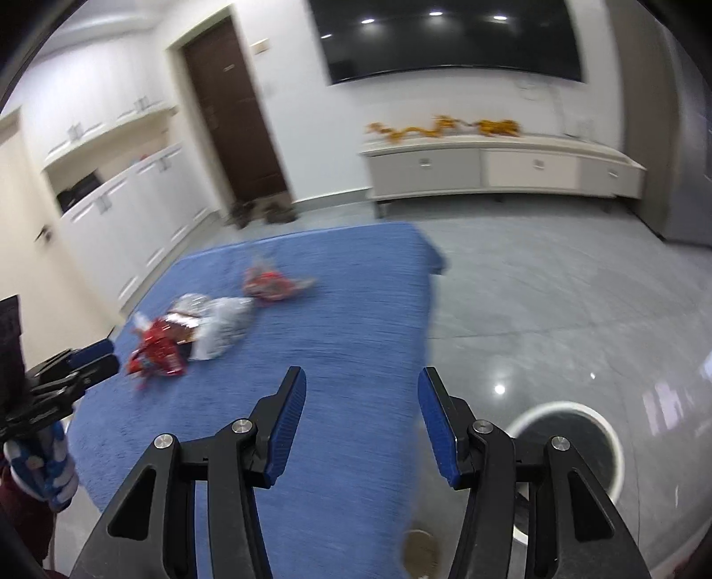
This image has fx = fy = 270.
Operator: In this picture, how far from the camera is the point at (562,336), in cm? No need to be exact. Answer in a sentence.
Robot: In camera coordinates, the point at (562,336) has a depth of 69 centimetres.
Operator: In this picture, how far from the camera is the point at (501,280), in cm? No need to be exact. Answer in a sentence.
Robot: In camera coordinates, the point at (501,280) has a depth of 94 centimetres.
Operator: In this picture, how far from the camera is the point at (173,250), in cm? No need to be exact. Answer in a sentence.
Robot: In camera coordinates, the point at (173,250) has a depth of 197 centimetres.
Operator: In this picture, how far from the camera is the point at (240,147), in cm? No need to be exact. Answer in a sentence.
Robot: In camera coordinates, the point at (240,147) has a depth of 214 centimetres.
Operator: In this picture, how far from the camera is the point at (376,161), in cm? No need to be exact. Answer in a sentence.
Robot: In camera coordinates, the point at (376,161) has a depth of 127 centimetres.
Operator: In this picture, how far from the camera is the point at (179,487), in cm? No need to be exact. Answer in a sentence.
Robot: In camera coordinates, the point at (179,487) has a depth of 5 centimetres.
